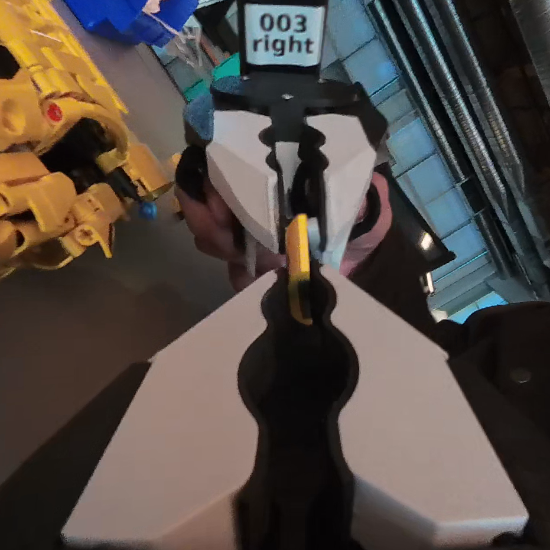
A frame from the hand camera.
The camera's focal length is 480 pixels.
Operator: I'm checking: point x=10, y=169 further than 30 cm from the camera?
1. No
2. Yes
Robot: 1
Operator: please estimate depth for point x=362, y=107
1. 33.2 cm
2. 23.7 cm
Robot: 2
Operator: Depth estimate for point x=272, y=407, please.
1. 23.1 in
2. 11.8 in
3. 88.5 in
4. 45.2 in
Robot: 2
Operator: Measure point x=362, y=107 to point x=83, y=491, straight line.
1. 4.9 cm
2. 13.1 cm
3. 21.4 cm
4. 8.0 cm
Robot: 3
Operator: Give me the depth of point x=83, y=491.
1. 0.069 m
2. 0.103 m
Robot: 1
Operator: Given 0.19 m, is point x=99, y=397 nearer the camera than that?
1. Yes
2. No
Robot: 1
